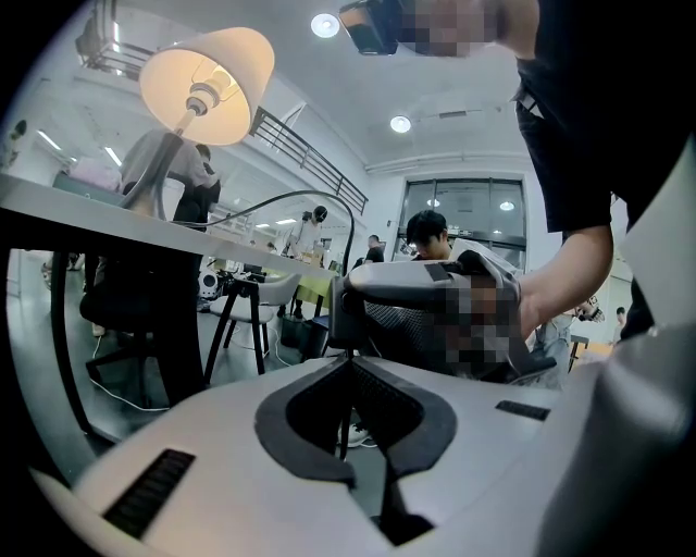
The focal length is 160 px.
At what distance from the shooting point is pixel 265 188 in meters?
3.154

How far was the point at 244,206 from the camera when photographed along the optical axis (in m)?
2.525

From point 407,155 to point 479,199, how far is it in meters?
2.377

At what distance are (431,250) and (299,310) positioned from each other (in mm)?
2167

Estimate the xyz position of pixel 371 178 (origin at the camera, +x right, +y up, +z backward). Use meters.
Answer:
(0.759, 3.376, -5.026)

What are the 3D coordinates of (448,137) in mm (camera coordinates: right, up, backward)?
(2585, 3672, -3089)

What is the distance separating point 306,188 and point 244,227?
5.051ft

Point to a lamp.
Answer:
[207, 67]

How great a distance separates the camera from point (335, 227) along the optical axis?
5.154 metres

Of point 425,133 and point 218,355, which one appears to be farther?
point 425,133

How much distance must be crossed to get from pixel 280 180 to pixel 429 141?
4008 millimetres

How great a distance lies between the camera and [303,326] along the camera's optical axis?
4.566ft

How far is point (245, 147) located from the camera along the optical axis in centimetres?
209.0

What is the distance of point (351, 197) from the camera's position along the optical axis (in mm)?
4511

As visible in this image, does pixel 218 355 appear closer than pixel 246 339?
Yes

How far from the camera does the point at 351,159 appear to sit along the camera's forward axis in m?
4.233

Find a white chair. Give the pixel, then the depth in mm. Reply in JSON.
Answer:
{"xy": [256, 299], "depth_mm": 735}

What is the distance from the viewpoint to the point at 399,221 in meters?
4.484

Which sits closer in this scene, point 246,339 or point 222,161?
point 246,339
